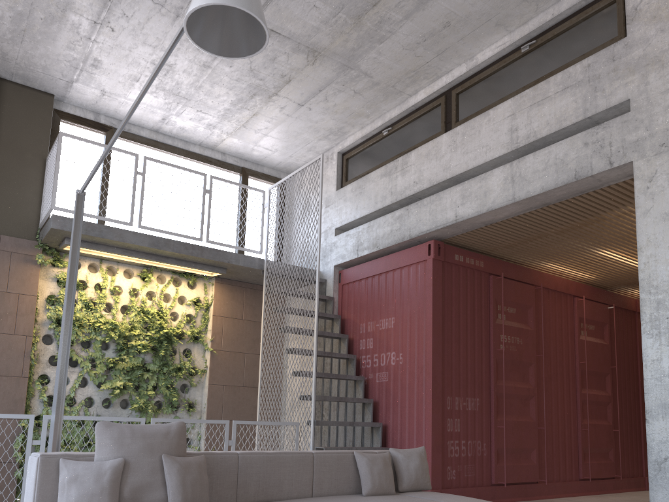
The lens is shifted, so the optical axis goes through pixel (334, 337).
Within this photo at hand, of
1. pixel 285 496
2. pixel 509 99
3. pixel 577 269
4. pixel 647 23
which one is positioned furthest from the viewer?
pixel 577 269

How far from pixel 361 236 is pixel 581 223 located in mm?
2777

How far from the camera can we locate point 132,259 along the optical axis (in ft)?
25.0

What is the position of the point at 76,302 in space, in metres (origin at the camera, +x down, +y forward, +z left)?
(-0.45, 7.53, 3.40)

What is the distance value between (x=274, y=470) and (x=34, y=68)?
19.6 ft

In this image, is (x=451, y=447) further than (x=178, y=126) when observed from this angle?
No

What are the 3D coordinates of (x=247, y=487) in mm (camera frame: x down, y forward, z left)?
(1032, 3944, 600)

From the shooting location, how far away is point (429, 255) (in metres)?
7.25

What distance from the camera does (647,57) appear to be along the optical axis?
4777 mm

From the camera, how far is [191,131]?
829cm

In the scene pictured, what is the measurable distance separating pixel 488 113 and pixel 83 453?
17.1 ft

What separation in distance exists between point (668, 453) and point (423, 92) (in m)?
4.99

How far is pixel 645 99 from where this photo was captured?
4747 mm

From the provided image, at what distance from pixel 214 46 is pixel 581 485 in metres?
7.40

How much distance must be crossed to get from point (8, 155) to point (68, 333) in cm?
410

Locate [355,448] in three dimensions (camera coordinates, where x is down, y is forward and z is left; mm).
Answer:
(1268, 6526, -234)

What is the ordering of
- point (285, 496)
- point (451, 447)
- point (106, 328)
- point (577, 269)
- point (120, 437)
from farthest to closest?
point (577, 269) > point (106, 328) > point (451, 447) > point (285, 496) > point (120, 437)

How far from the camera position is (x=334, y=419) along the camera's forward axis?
7.85 meters

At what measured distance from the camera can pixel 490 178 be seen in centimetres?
603

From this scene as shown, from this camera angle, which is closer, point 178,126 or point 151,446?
point 151,446

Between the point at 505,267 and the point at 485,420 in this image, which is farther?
the point at 505,267

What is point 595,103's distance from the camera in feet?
16.8

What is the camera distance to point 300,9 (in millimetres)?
5777
